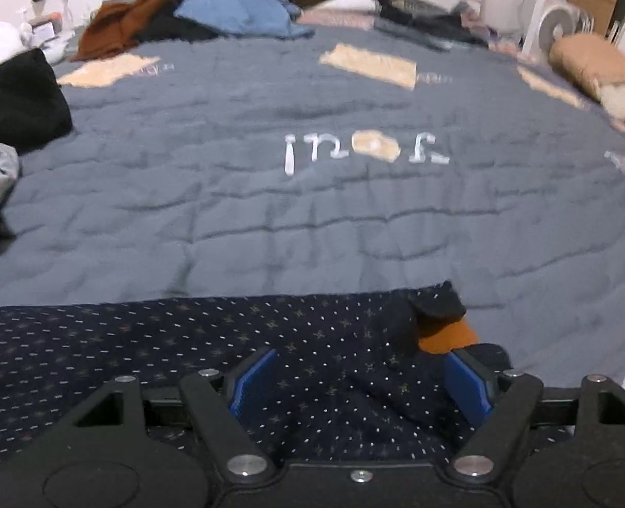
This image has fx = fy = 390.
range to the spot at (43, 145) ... 15.1 in
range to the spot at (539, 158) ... 18.2 in
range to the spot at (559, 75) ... 50.4 in
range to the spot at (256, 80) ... 22.3 in
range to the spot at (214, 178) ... 14.1 in
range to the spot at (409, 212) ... 13.7 in
